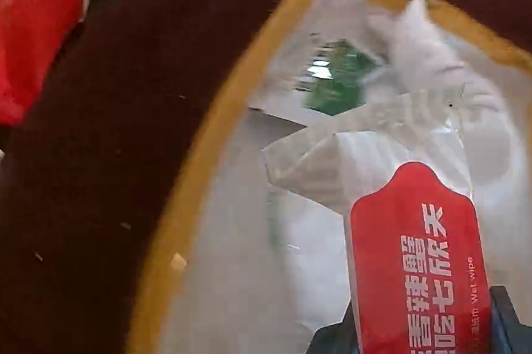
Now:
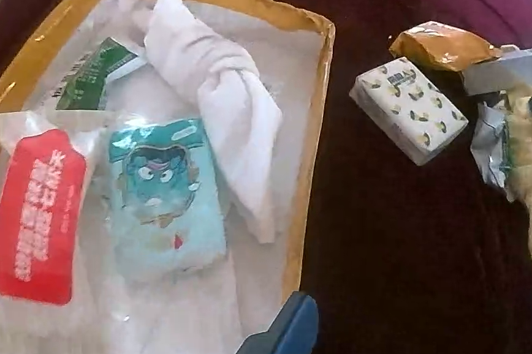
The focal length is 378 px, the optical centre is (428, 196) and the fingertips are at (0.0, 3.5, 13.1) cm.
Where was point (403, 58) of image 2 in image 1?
out of view
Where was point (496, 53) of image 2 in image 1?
out of view
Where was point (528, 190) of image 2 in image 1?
out of view
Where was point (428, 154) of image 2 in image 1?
out of view
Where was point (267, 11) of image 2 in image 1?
[487, 43]
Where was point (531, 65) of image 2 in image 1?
out of view
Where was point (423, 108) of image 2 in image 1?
out of view
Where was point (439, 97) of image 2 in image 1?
out of view
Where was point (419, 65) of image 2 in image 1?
out of view
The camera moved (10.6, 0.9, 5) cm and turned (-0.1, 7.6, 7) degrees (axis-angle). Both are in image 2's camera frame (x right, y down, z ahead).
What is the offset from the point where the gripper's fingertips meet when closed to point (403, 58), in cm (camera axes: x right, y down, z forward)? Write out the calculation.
Same point in image 1: out of view, so can't triangulate
Estimated depth ≈ 27.3 cm
Right of the camera ≈ -1.9 cm
Down from the camera ≈ -10.5 cm
From the fingertips = (right, down, depth) − fingertips = (-1.9, -10.5, 27.3) − (0.0, 3.5, 13.1) = (-1.9, -14.0, 14.2) cm
Between the fingers? no
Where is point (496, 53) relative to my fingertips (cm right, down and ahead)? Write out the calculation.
Same point in image 1: out of view, so can't triangulate
Estimated depth ≈ 30.4 cm
Right of the camera ≈ 5.8 cm
Down from the camera ≈ -12.3 cm
From the fingertips = (right, down, depth) − fingertips = (5.8, -12.3, 30.4) − (0.0, 3.5, 13.1) = (5.8, -15.8, 17.3) cm
Between the fingers? no
